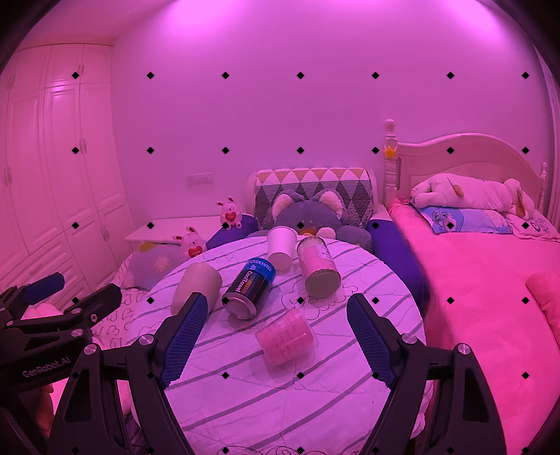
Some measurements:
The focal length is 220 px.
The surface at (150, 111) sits 126.4 cm from the camera.
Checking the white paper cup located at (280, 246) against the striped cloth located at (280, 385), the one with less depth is the striped cloth.
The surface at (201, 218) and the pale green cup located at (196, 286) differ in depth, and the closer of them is the pale green cup located at (196, 286).
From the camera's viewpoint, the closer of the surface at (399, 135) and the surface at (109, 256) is the surface at (399, 135).
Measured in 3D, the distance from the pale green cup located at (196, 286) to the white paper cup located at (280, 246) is 19.9 cm.
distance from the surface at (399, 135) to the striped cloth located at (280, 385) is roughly 132.8 cm
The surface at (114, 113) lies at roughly 131.3 cm from the camera.
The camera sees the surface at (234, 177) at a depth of 140.1 cm.
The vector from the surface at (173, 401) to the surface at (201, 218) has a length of 153.4 cm.
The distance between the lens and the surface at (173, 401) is 20.3 cm.
